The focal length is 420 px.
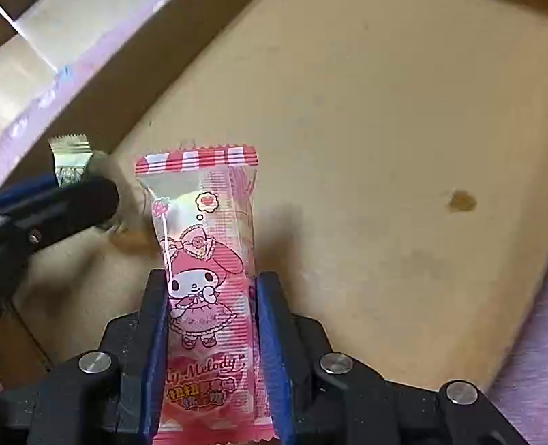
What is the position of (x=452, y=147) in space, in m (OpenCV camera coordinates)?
(0.076, -0.029, 0.165)

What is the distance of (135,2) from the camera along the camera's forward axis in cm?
183.2

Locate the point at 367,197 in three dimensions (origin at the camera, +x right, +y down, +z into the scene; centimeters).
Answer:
(3.8, -0.9, 16.7)

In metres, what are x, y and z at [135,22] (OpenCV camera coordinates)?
(-0.099, -0.146, 0.269)

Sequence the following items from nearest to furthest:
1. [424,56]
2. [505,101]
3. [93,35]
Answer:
[505,101] → [424,56] → [93,35]

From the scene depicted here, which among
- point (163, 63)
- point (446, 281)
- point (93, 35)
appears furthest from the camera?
point (93, 35)

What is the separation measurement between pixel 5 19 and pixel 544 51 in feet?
10.40

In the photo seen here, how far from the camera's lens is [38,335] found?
0.18 metres

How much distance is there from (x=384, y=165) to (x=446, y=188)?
0.092 feet

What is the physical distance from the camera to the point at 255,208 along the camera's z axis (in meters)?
0.18

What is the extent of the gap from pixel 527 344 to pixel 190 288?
0.400 feet

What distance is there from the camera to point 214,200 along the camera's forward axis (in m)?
0.12

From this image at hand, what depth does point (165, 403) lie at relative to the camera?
10.6 cm

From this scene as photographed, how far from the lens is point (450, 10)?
195 millimetres

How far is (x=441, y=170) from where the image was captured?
0.16 metres

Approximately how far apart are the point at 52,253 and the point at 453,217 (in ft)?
0.63

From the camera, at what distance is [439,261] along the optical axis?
0.486 feet

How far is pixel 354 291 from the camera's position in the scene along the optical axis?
0.15 meters

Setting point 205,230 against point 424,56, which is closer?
point 205,230

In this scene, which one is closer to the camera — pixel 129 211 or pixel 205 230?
pixel 205 230

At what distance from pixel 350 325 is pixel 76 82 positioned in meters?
0.24

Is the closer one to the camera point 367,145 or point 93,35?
point 367,145

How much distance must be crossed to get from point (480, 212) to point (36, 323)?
0.678 ft
